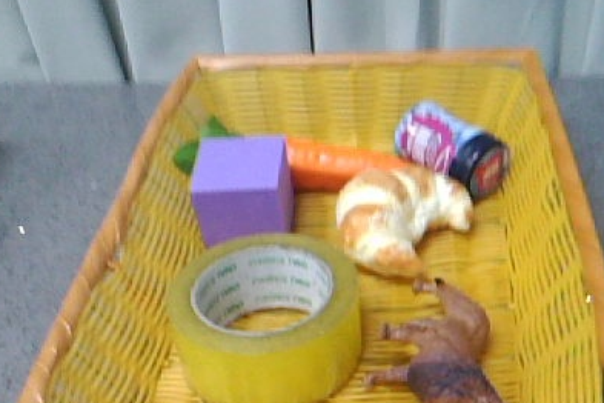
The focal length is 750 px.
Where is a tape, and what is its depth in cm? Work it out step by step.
Position in the image: (248, 373)
Endpoints: (171, 332), (360, 317)
Span in the image = √((360 - 171)² + (332 - 317)²) = 190 px
Physical span ≈ 10.3 cm
Distance = focal length × physical span / span in the image = 750 × 10.3 / 190 = 40.7 cm
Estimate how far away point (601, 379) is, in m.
0.37
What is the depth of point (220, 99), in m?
0.62
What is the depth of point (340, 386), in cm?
43.1
